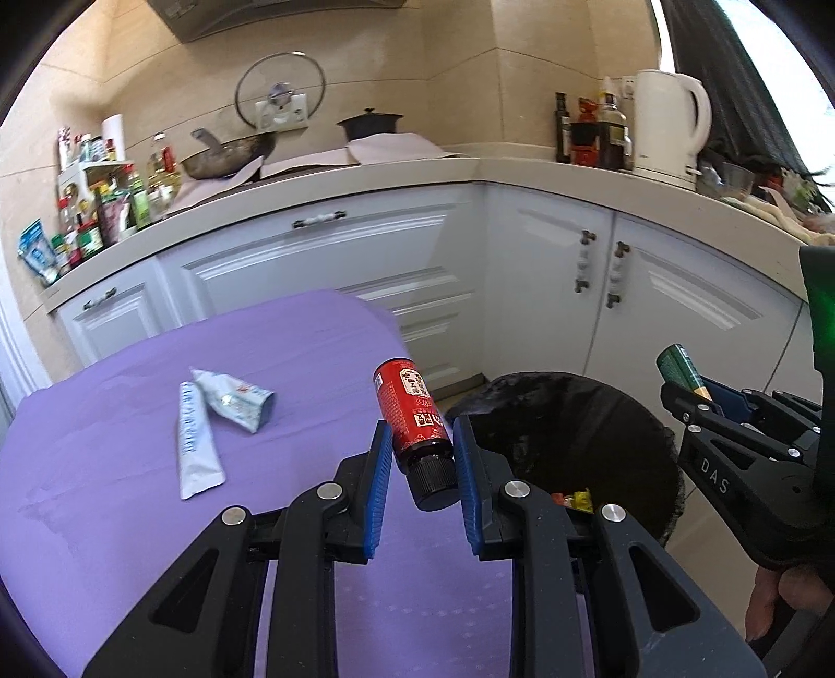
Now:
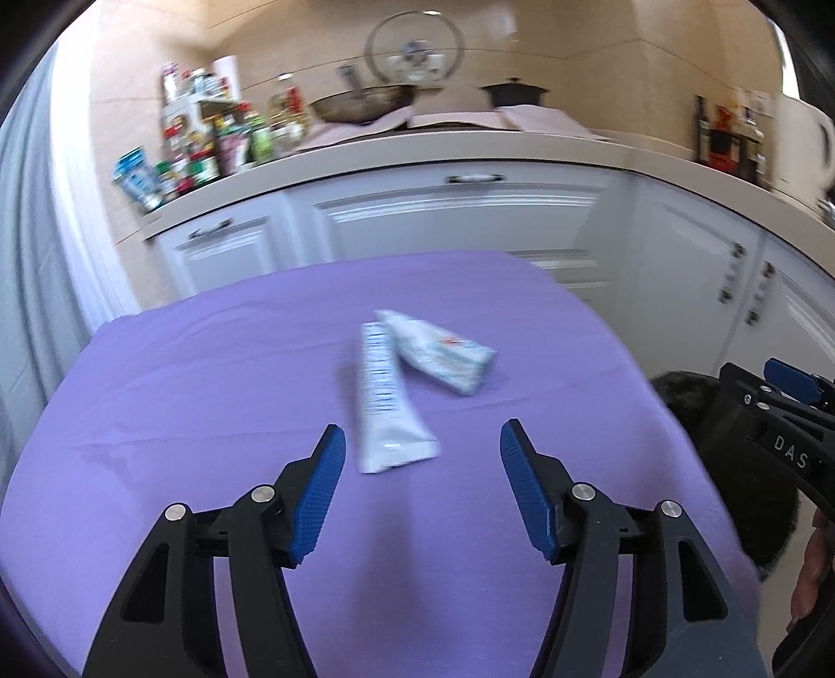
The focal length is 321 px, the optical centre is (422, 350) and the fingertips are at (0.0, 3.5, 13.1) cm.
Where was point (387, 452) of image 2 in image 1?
[192, 482]
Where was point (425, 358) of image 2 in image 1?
[226, 405]
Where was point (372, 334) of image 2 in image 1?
[185, 391]
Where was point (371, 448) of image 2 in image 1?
[184, 480]
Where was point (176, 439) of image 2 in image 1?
[83, 490]
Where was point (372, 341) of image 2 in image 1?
[184, 397]
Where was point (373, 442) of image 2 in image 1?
[184, 475]
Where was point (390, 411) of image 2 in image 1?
[193, 451]
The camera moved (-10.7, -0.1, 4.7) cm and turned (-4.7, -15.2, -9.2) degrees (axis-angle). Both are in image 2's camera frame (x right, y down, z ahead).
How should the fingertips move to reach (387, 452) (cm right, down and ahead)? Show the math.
Match in image 1: (192, 482)
Lens distortion: too large to triangulate
Depth: about 17.7 cm
Right of the camera: about -2.0 cm
Down from the camera: about 5.8 cm
Offset = (right, down, depth) - fingertips = (-2.0, 5.8, 17.7) - (0.0, 3.5, 13.1) = (-2.0, 2.3, 4.6) cm
Between the fingers? no
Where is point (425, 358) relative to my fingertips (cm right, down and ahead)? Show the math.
Match in image 1: (226, 405)
Lens distortion: too large to triangulate
Depth: about 23.0 cm
Right of the camera = (x - centre x) * depth / focal length = (425 - 422) * 23.0 / 321 = 0.2 cm
Down from the camera = (y - centre y) * depth / focal length = (358 - 350) * 23.0 / 321 = 0.6 cm
Offset = (right, down, depth) - fingertips = (0.2, 0.6, 23.0) - (0.0, 3.5, 13.1) = (0.2, -2.9, 9.9) cm
Between the fingers? no
